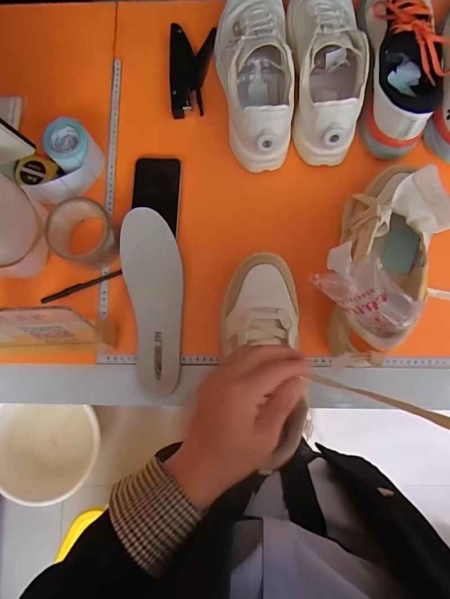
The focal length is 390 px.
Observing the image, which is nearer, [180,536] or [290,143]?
[180,536]

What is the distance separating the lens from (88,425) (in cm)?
127.4

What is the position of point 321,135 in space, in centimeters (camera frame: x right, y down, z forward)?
(12.8, -21.7, 51.2)

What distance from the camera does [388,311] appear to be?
0.445m

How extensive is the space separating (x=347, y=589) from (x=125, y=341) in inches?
15.55

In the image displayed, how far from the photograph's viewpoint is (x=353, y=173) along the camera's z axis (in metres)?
0.581

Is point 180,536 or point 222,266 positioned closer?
point 180,536

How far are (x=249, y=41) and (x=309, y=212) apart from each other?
0.241m

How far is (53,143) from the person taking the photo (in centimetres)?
55.3

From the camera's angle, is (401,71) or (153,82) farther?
(153,82)

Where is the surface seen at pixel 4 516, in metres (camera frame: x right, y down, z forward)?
(-0.698, 0.687, 1.224)

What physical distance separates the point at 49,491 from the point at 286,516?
1112 millimetres

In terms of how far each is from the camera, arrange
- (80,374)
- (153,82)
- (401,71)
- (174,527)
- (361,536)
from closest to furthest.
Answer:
(174,527) → (361,536) → (401,71) → (153,82) → (80,374)

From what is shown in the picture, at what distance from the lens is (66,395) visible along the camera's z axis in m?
1.191

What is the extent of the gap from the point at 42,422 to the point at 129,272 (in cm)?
88.5

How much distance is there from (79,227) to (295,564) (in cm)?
50.9

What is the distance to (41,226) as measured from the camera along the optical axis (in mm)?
532

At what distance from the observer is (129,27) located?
632 millimetres

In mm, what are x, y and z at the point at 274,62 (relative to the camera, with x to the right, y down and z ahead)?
(69, -331, 540)

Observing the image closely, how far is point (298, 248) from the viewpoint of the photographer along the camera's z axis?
1.919 feet

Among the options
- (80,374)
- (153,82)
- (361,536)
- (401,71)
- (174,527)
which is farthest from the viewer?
(80,374)

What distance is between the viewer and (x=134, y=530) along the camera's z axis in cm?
28.1

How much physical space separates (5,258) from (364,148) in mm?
526
